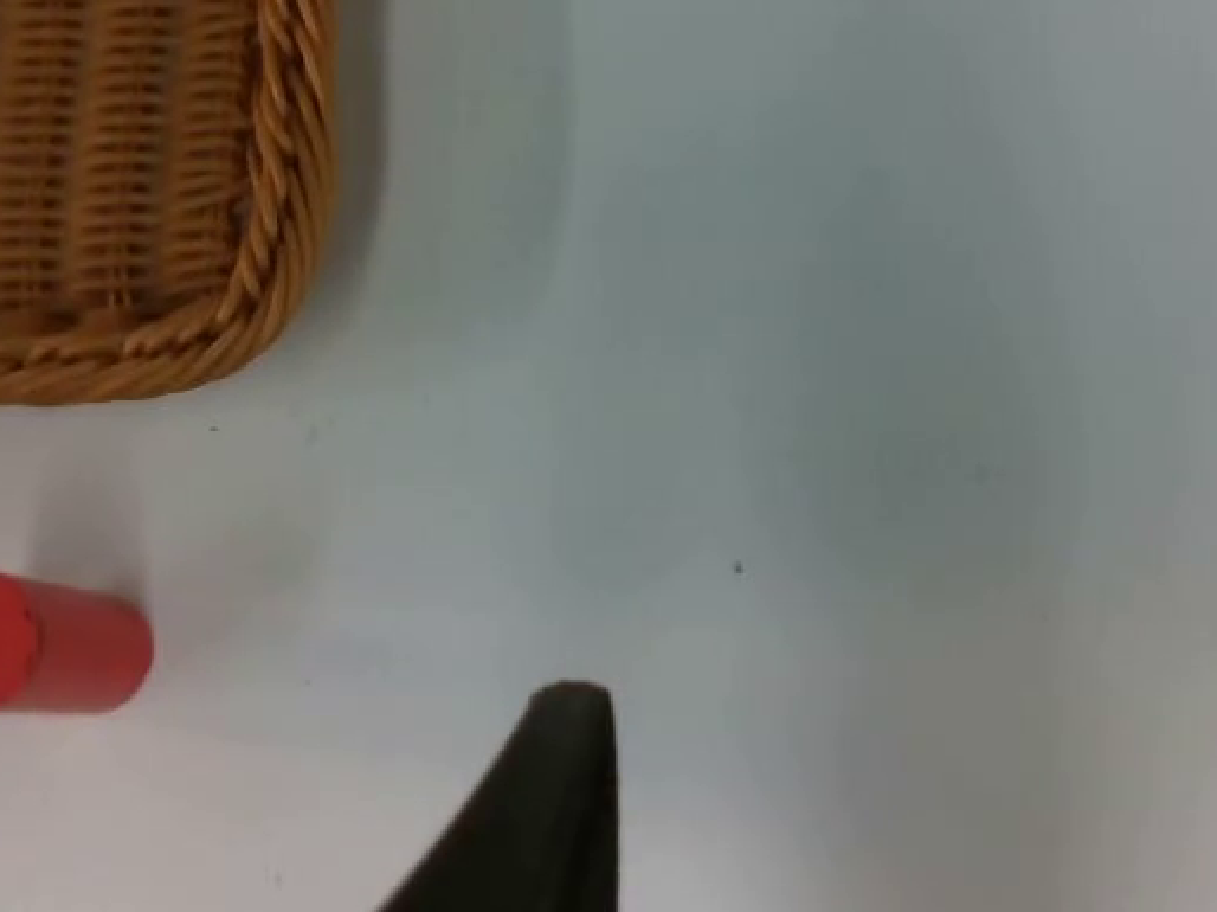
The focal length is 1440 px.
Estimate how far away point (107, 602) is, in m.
0.34
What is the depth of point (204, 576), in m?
0.36
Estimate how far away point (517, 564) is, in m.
0.36
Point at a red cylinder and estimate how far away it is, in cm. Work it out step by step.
Location: (8, 640)
Opposite edges: (37, 581), (37, 709)
Size in pixels = 709 − 581 = 128 px
Real size ≈ 2.7 cm
Distance from the camera = focal length × real size ÷ size in pixels = 1440 × 2.7 ÷ 128 = 30.4 cm
